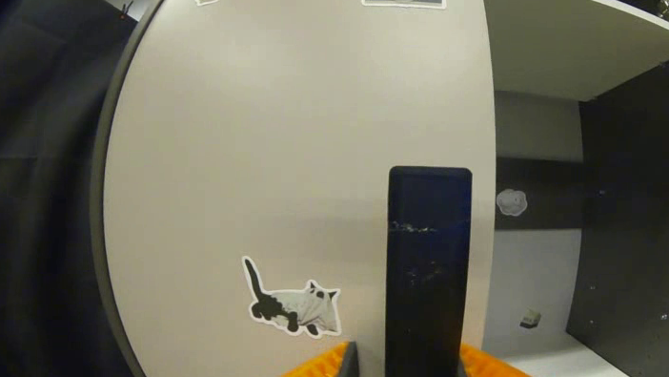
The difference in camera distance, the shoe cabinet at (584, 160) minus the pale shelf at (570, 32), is 177 mm.
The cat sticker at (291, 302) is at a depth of 155 mm.
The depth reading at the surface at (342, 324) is 148 mm.
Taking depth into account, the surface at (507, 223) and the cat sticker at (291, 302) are 399 mm apart.
